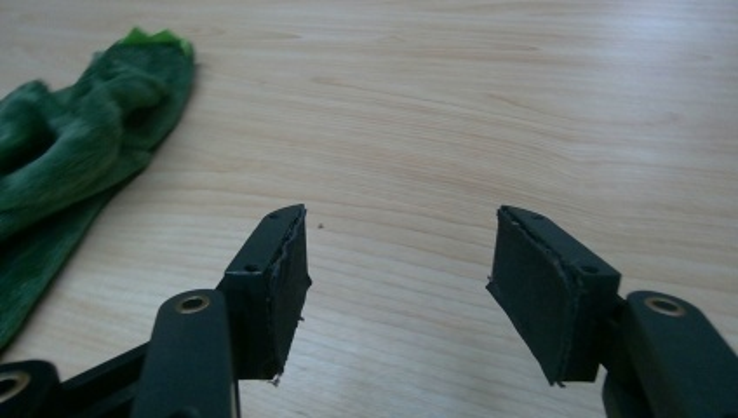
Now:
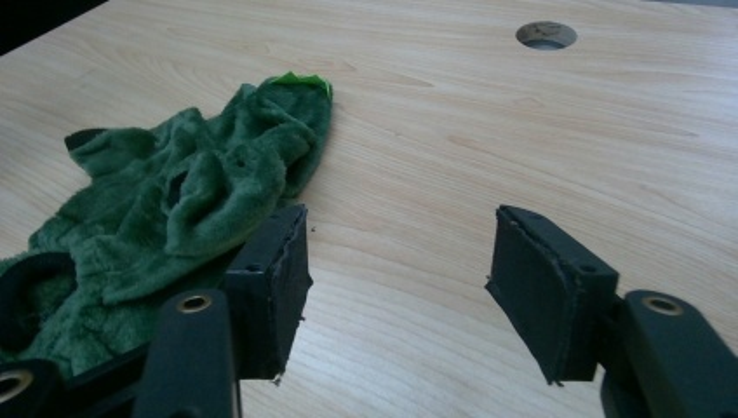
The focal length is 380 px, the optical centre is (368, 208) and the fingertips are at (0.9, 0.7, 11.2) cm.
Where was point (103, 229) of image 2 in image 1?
out of view
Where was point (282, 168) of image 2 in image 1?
[113, 109]
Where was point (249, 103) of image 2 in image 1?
[99, 68]
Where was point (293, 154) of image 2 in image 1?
[133, 99]
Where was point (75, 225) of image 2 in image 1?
out of view
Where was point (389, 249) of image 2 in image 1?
[246, 184]
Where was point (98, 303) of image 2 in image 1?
out of view
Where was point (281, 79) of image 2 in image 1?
[129, 38]
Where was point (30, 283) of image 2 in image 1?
out of view
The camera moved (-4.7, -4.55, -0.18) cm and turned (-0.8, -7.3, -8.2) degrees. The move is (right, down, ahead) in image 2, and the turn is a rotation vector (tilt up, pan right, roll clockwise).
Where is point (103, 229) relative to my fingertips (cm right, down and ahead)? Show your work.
Same point in image 1: out of view, so can't triangulate
Depth ≈ 21.2 cm
Right of the camera = (x − centre x) × depth ÷ focal length = (103 − 368) × 21.2 ÷ 380 = -14.8 cm
Down from the camera = (y − centre y) × depth ÷ focal length = (229 − 208) × 21.2 ÷ 380 = 1.2 cm
From the fingertips = (right, down, depth) − fingertips = (-14.8, 1.2, 21.2) − (0.9, 0.7, 11.2) = (-15.7, 0.5, 10.0) cm
Between the fingers? no
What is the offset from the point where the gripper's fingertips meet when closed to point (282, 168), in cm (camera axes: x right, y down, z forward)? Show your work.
Same point in image 1: (113, 109)
Lens distortion: small
Without the rotation = (113, 109) rotated by (0.8, 7.3, 8.2) degrees = (192, 81)
Shift in x = 192 − 282 = -90 px
Pixels from centre = 192 − 368 = -176 px
Depth = (focal length × move right − pixels from centre × move ahead) ÷ shift = (380 × (-4.7) − (-176) × (-0.18)) ÷ (-90) = (-1786 − 31.68) ÷ (-90) = -1817.68 ÷ (-90) = 20.2 cm
Right of the camera = (x − centre x) × depth ÷ focal length = (282 − 368) × 20.2 ÷ 380 = -4.6 cm
Down from the camera = (y − centre y) × depth ÷ focal length = (168 − 208) × 20.2 ÷ 380 = -2.1 cm
From the fingertips = (right, down, depth) − fingertips = (-4.6, -2.1, 20.2) − (0.9, 0.7, 11.2) = (-5.5, -2.8, 9.0) cm
Between the fingers? no
